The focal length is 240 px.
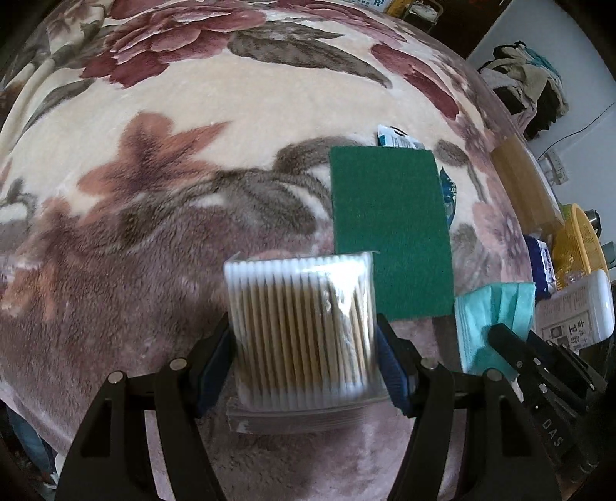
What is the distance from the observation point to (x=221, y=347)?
0.292 ft

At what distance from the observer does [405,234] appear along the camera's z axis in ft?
0.581

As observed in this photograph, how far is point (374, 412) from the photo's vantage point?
3.88 inches

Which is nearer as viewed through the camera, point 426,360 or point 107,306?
point 426,360

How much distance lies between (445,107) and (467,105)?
0.140m

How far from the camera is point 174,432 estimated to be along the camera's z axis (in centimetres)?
4.3

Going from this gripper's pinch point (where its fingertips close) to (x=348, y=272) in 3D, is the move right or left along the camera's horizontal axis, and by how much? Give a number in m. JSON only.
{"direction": "right", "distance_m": 0.019}

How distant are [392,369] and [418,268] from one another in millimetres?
113

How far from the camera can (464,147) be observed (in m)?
0.276

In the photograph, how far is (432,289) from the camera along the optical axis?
0.169 metres

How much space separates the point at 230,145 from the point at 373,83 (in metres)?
0.234

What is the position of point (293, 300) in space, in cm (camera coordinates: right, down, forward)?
(-0.6, 1.9, 10.5)

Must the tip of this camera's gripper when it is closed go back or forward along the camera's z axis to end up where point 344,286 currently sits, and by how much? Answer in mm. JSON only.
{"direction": "back", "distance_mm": 25}

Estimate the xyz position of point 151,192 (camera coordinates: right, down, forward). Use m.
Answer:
(-0.126, -0.053, 0.157)

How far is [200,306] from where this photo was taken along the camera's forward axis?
150 mm

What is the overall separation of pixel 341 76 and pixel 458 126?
0.212 m

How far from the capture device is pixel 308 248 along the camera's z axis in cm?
17.8

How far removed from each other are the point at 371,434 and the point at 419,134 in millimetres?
323

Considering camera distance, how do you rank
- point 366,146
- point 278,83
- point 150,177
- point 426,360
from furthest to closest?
point 278,83 → point 366,146 → point 150,177 → point 426,360

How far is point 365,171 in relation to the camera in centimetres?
18.8

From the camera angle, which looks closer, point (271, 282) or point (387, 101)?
point (271, 282)

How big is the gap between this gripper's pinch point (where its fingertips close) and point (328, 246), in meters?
0.071

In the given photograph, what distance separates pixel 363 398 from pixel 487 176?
35.6cm

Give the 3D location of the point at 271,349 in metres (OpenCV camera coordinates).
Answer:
(-0.016, 0.041, 0.100)

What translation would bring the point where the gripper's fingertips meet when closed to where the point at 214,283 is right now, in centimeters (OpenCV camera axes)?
(-6.4, -1.7, 2.4)

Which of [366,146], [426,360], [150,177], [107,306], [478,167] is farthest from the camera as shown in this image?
[478,167]
